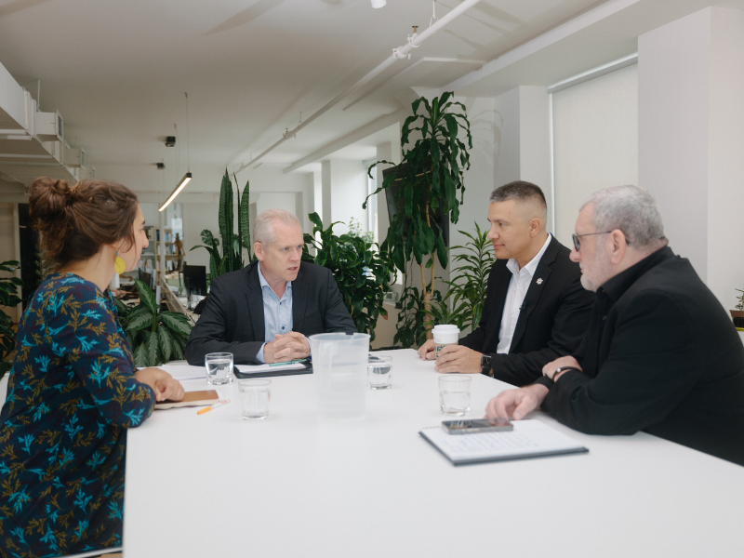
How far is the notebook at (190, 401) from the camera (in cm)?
168.6
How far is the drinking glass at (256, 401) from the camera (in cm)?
149.7
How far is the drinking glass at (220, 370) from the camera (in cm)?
193.7
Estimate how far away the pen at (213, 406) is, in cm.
165.4
